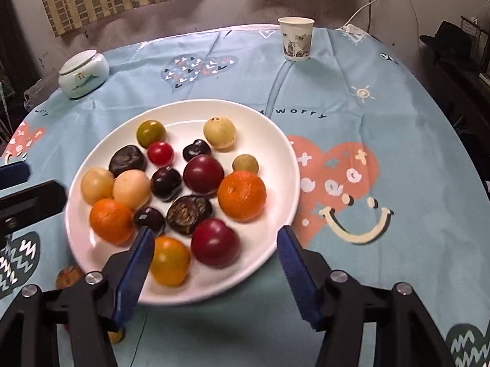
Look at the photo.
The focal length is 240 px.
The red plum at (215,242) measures 41 millimetres across.
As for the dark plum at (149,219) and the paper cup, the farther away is the paper cup.
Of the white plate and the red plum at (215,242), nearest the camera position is the red plum.
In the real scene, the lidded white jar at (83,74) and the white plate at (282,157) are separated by 484 millimetres, point to point.
